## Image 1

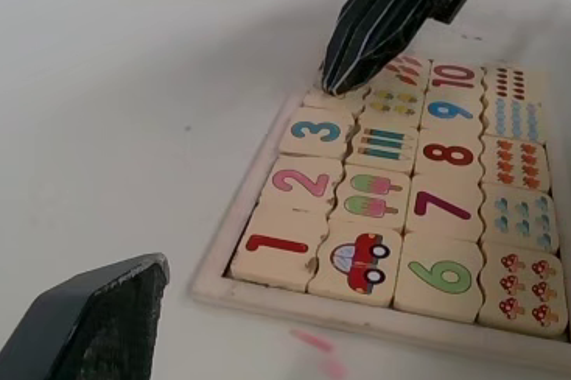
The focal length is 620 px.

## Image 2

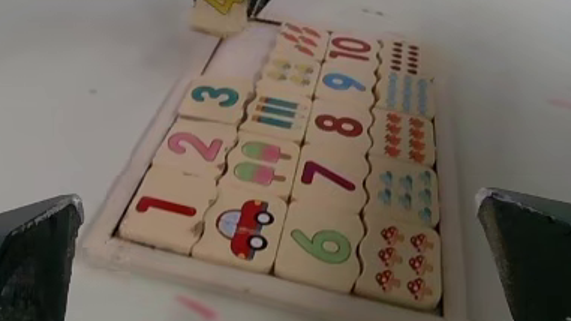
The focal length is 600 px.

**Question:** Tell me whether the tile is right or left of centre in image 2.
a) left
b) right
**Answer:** a

